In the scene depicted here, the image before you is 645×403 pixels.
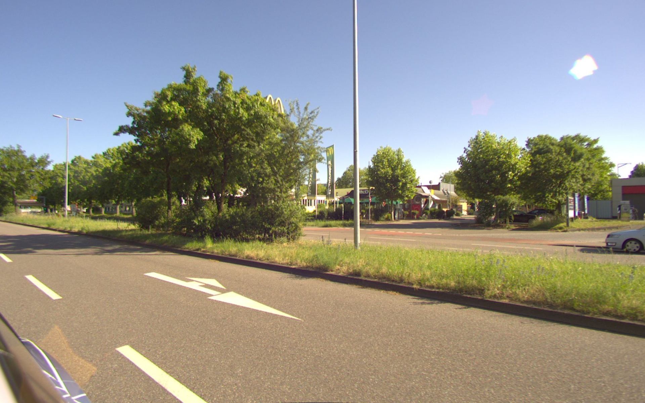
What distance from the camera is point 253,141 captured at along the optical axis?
13.6 metres

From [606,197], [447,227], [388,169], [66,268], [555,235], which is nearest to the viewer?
[66,268]

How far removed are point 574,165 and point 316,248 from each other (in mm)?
26996

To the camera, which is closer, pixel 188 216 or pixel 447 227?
pixel 188 216

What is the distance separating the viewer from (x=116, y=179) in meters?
67.4

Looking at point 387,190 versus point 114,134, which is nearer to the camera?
point 114,134

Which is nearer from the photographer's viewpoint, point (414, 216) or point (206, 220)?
point (206, 220)

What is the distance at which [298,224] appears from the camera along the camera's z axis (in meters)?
11.5

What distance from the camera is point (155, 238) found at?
42.9 ft

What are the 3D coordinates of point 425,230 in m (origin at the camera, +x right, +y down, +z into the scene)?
(8.31, 2.21, 25.69)

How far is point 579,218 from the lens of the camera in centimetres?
2723

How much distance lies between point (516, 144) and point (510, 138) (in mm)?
652

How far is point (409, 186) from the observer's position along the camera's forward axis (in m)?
35.3

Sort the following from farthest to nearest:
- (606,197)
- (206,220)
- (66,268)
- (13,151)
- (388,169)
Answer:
1. (13,151)
2. (606,197)
3. (388,169)
4. (206,220)
5. (66,268)

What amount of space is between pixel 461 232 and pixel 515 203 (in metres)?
6.33

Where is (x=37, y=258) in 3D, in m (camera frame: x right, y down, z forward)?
(-8.32, 1.67, 9.98)

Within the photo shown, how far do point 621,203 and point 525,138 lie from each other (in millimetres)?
15853

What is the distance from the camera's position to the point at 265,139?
12.1 meters

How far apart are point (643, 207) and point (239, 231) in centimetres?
4367

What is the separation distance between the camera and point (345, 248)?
9198 millimetres

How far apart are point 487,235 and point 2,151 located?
212 ft

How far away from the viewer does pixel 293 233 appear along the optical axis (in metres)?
11.6

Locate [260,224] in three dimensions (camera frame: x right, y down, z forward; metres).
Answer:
(-1.93, 0.78, 11.29)
